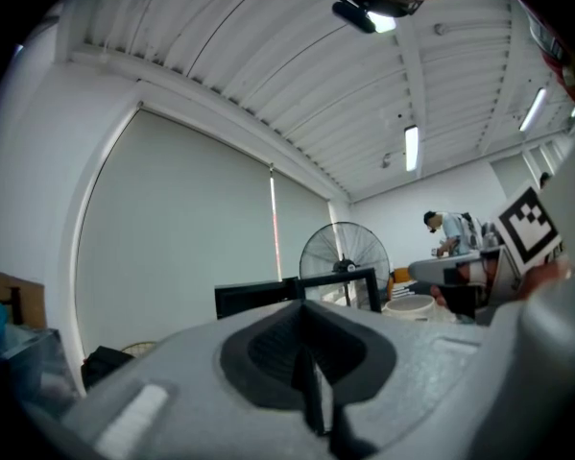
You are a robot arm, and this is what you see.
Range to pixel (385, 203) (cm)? 313.7 centimeters
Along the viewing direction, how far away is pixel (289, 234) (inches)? 76.7 inches
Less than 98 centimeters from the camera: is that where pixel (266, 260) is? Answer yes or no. No
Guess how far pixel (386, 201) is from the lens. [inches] 122.9 inches
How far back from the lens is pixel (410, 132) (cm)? 132.2 centimeters
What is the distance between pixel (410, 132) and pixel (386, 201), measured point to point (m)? 2.072 meters
